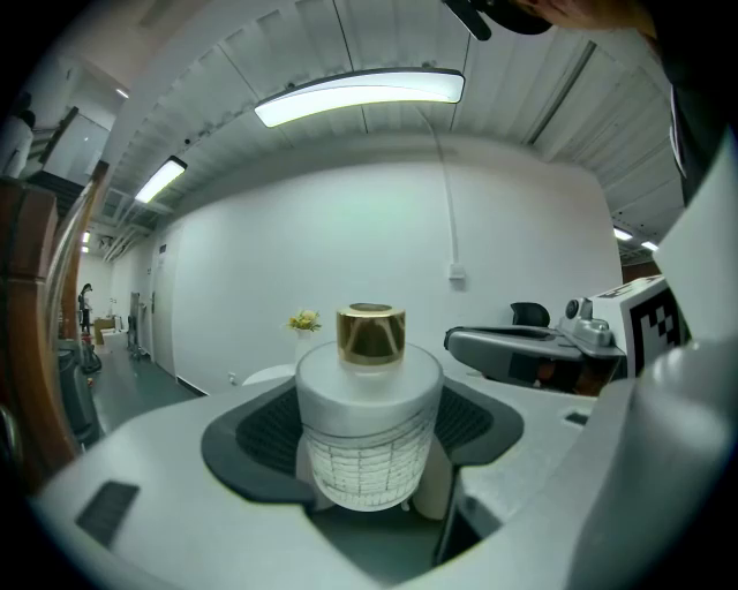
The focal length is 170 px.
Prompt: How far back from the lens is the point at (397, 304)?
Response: Depth: 1.025 m.

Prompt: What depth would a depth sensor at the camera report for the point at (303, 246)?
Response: The point at (303, 246) sits about 1.167 m away.

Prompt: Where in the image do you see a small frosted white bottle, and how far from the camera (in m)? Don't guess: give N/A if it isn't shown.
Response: (369, 432), 0.057 m

